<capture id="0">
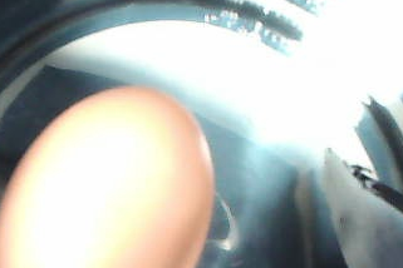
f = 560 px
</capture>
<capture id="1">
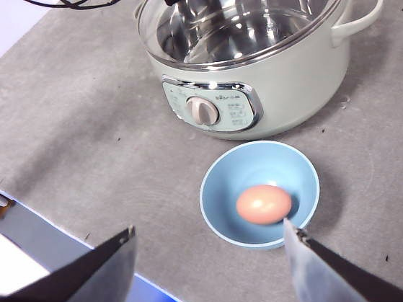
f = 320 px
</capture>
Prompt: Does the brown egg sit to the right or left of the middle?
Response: right

